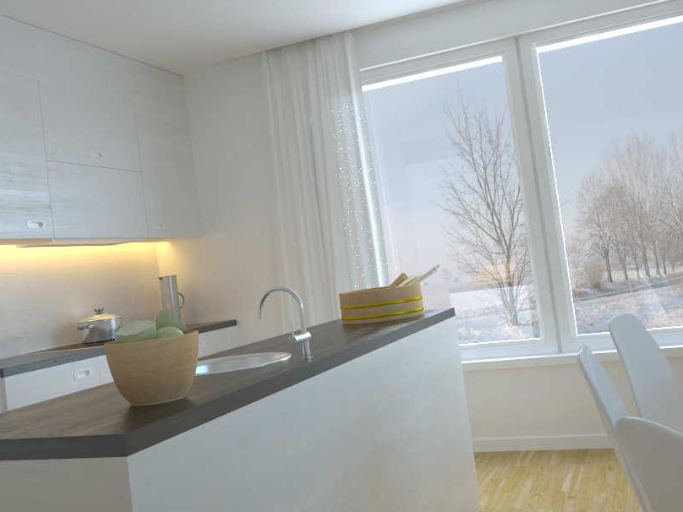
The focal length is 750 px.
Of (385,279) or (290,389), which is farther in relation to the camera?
(385,279)

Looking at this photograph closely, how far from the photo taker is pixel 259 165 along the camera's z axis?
16.7ft

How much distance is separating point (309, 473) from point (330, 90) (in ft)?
10.7

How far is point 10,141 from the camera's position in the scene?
3.77m

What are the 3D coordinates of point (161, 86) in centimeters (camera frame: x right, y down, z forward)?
(-122, -114, 503)

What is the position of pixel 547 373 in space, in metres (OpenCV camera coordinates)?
(1.21, 0.69, 4.39)

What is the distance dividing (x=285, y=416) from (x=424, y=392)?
1.18 metres

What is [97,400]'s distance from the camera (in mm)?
1833

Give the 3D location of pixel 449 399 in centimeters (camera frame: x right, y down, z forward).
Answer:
(47, 62, 327)

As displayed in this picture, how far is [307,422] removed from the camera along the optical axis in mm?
1984

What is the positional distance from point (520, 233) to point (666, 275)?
85cm

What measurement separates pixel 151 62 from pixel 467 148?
2.13 metres

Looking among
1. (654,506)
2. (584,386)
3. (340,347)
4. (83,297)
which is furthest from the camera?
(83,297)

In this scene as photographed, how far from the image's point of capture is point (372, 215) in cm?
472

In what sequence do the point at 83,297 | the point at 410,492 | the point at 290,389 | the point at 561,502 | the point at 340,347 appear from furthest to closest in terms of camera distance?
1. the point at 83,297
2. the point at 561,502
3. the point at 410,492
4. the point at 340,347
5. the point at 290,389

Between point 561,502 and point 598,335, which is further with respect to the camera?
point 598,335

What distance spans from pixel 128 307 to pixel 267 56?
1.92 metres

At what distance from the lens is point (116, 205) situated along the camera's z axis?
14.7 ft

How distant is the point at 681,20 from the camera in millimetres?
4139

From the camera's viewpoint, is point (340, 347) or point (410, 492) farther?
point (410, 492)

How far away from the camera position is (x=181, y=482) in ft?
4.79

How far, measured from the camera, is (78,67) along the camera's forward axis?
14.1ft

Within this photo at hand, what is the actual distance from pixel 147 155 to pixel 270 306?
1.28 metres
